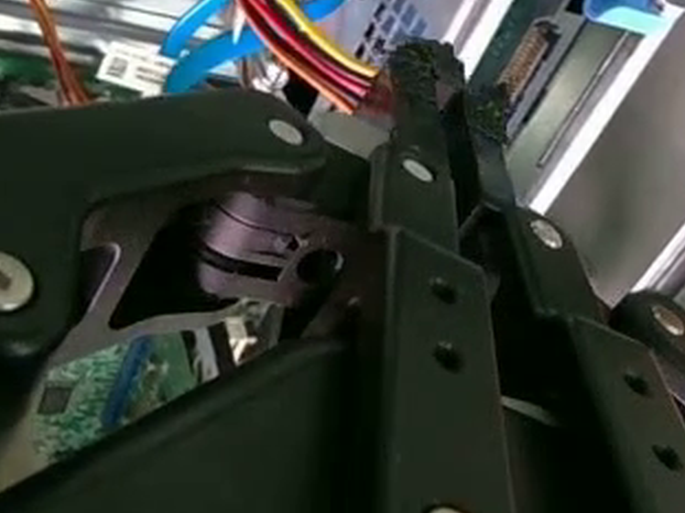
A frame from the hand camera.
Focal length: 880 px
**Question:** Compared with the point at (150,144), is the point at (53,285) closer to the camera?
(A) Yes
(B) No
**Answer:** A

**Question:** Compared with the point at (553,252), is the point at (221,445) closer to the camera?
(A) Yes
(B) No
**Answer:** A

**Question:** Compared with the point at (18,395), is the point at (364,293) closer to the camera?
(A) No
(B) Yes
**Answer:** A

